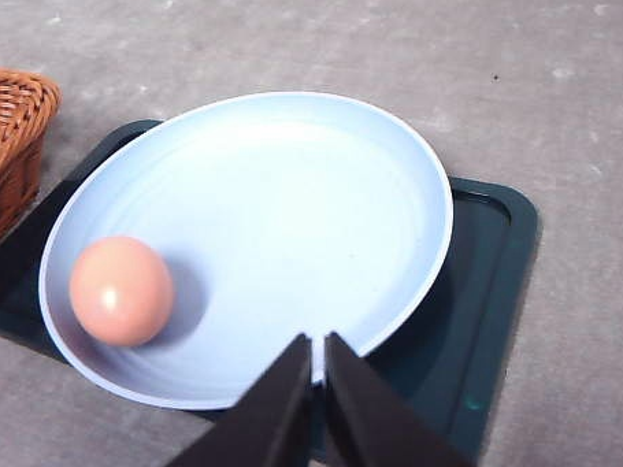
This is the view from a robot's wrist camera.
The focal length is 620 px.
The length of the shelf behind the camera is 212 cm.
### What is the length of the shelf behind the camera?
212 cm

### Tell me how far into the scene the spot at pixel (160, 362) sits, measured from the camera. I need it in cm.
27.8 centimetres

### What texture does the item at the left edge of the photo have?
It has a woven, wicker-like texture.

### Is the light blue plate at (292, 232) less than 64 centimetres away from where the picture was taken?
yes

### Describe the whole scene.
A pale blue round plate sits on a dark tray, with a single egg-like object near the plate's left side. Part of a brown woven basket shows at the left edge, and the surface underneath is a mottled grey-brown. Dark, blurry gripper fingers reach in from the bottom.

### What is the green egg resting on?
The egg isn't green; it's a pinkish-tan egg on a plate.

